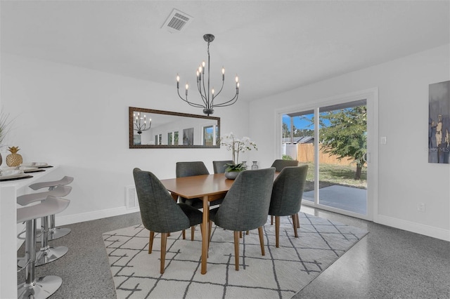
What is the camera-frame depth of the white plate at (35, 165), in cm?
250.0
